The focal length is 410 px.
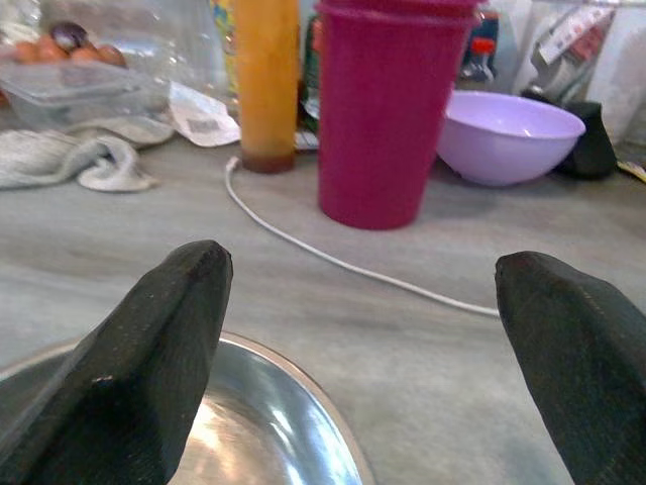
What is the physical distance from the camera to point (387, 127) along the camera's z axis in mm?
272

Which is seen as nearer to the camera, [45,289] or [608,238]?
[45,289]

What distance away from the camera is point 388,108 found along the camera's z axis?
26.5 cm

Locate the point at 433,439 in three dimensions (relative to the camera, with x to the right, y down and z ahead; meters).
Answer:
(0.046, 0.085, 0.172)

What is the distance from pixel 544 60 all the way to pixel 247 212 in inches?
15.15

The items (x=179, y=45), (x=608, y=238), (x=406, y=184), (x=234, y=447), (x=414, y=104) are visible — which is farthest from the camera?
(x=179, y=45)

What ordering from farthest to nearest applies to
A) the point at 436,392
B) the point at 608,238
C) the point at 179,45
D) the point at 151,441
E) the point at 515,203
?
1. the point at 179,45
2. the point at 515,203
3. the point at 608,238
4. the point at 436,392
5. the point at 151,441

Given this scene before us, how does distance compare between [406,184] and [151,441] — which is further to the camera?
[406,184]

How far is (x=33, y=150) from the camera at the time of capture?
33.4 cm

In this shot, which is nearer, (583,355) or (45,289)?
(583,355)

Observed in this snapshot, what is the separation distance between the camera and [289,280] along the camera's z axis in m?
0.25

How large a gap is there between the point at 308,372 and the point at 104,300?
0.399ft

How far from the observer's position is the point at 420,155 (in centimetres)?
28.7

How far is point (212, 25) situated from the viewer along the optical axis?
0.54 metres

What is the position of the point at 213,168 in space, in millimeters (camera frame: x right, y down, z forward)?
(-104, -65, 384)

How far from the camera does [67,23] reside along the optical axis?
0.52 metres

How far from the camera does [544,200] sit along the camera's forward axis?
382 millimetres

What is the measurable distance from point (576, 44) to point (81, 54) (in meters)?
0.58

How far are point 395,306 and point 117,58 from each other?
532 mm

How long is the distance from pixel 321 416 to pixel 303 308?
0.09 m

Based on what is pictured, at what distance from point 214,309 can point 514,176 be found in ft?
1.16

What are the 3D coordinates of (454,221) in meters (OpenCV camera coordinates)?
(0.107, -0.013, 0.334)

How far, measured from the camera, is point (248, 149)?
373 mm
